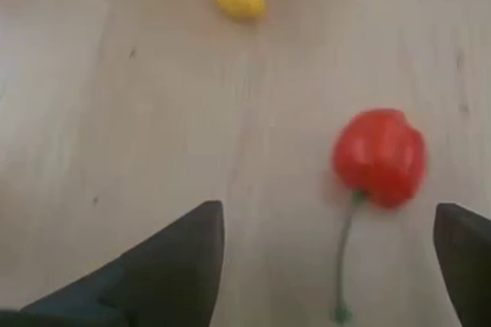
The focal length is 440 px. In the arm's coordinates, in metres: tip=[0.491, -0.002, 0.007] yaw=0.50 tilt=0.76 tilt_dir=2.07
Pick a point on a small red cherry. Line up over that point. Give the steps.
Small red cherry: at (378, 157)
Going straight down, the gripper lands at: (320, 244)
Offset right in the image ~ 0.015 m
Offset up in the image ~ 0.019 m
Image right, in the arm's axes = (cos(yaw), sin(yaw)) = (cos(0.50), sin(0.50)) = (0.878, 0.479)
Image up, in the arm's axes = (-sin(yaw), cos(yaw)) = (-0.479, 0.878)
Move = offset right * image right + offset up * image up = 0.015 * (0.878, 0.479) + 0.019 * (-0.479, 0.878) = (0.004, 0.024) m
Target = tip + move = (0.491, -0.002) + (0.004, 0.024) = (0.495, 0.022) m
Distance to move = sqrt(0.004**2 + 0.024**2) = 0.024 m
Already lined up (within 0.02 m)? 0.024 >= 0.02, so no
